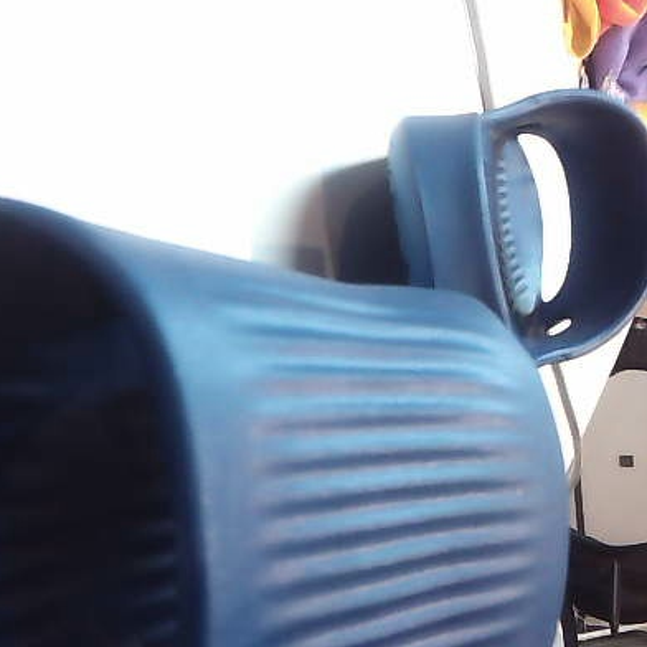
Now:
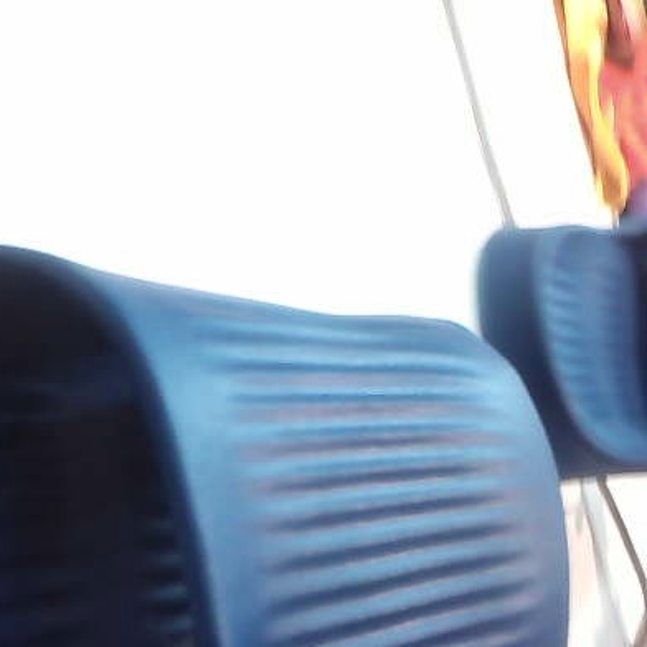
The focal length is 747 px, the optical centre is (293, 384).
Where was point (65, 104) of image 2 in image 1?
out of view
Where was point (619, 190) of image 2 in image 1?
[589, 29]
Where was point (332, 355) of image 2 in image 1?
moved
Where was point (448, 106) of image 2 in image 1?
out of view
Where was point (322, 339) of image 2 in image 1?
moved
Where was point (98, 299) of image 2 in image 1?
moved
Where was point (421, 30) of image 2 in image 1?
out of view
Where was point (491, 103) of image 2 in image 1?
out of view
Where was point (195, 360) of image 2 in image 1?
moved
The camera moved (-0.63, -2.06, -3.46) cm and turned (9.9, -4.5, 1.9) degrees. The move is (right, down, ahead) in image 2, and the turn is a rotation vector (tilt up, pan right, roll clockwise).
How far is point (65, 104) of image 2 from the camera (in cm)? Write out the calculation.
Match in image 1: out of view, so can't triangulate
Depth ≈ 17.1 cm
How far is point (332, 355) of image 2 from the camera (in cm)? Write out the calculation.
Match in image 1: it moved, so can't triangulate
Depth ≈ 11.1 cm
